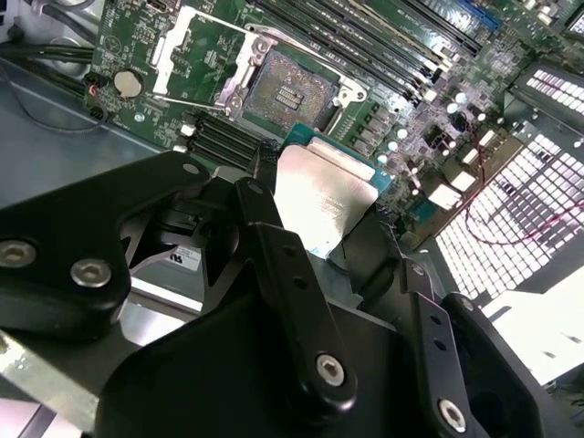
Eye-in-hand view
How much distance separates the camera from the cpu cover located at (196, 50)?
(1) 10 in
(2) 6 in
(1)
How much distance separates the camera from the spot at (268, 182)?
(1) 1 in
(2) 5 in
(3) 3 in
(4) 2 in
(2)
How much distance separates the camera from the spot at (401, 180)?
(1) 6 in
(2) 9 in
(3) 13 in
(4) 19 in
(3)
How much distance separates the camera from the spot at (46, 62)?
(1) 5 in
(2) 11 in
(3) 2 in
(2)
